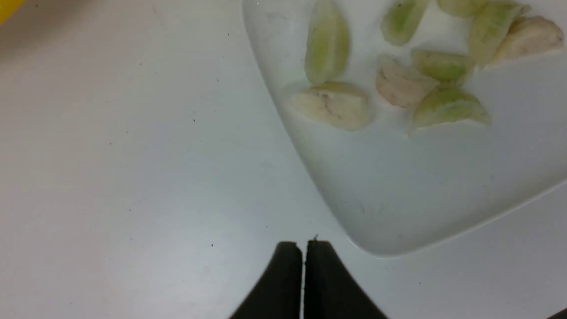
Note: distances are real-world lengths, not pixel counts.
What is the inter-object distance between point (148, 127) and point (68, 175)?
6.7 cm

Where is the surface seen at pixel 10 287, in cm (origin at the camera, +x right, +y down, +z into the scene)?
(-19.6, 9.3, 32.8)

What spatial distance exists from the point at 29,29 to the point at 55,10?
24mm

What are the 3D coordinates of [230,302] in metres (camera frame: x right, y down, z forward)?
(-0.038, 0.103, 0.324)

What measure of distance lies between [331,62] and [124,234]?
19.2 cm

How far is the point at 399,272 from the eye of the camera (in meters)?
0.32

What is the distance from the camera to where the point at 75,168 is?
0.33 metres

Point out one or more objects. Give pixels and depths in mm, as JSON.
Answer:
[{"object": "plate", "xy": [421, 201], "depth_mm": 325}]

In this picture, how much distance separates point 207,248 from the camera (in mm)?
327

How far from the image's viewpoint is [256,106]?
13.18 inches

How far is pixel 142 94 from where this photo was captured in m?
0.34

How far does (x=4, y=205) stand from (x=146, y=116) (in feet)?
0.40

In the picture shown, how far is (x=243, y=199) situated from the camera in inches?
12.97

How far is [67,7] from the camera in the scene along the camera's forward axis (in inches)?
13.52

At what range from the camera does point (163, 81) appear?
0.34m
